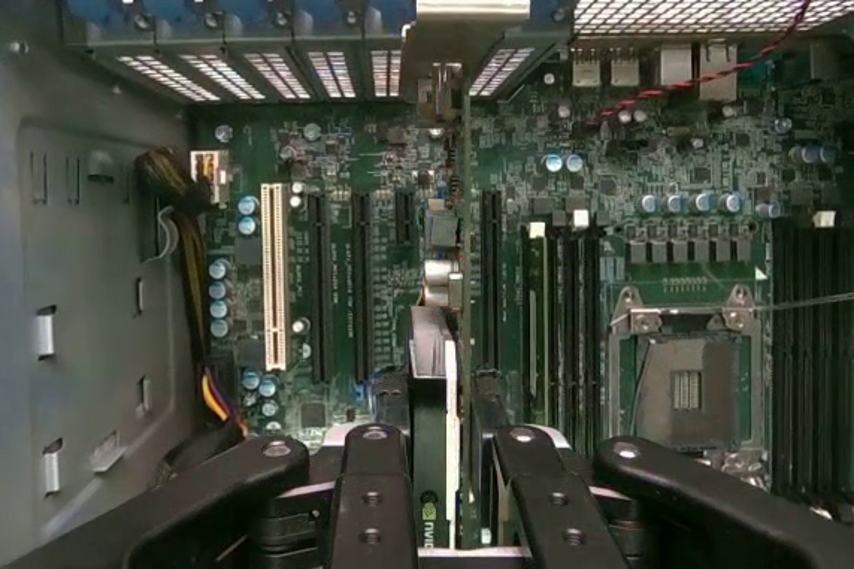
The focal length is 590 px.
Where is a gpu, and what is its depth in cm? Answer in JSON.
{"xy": [435, 345], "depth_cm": 14.5}
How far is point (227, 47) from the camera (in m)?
0.177
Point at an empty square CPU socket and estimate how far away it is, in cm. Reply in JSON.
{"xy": [689, 383], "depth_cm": 28.7}
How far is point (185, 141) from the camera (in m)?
0.275
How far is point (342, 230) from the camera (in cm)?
28.2
